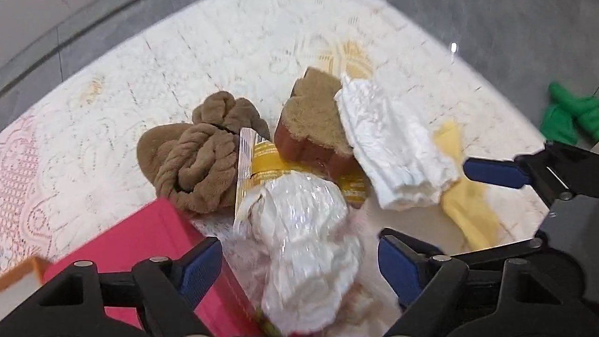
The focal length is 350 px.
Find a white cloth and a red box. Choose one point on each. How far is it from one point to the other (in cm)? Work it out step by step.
White cloth: pixel (395, 150), depth ≈ 27.0 cm
Red box: pixel (154, 230), depth ≈ 20.0 cm
Offset across the image ≈ 17.3 cm
Depth offset = 27.0 - 20.0 = 7.0 cm
Straight-line distance = √(offset across the image² + depth offset²) = √(17.3² + 7.0²) = 18.7 cm
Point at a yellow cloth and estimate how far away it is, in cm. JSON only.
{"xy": [463, 202], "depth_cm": 29.9}
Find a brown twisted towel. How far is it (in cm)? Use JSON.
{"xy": [188, 162], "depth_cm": 30.0}
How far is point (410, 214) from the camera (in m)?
0.313
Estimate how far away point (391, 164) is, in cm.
26.1
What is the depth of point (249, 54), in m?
0.427
